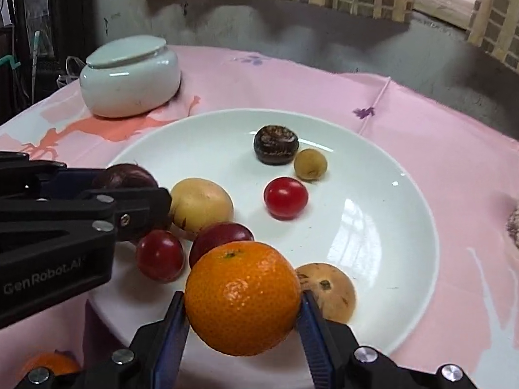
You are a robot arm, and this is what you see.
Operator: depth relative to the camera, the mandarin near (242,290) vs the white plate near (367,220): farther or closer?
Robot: closer
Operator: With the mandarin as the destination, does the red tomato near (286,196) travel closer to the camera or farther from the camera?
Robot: closer
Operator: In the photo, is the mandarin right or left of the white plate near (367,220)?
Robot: left
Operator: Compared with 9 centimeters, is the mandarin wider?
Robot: no
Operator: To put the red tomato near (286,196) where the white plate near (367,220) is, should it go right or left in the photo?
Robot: right
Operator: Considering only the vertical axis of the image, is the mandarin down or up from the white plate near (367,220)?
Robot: down
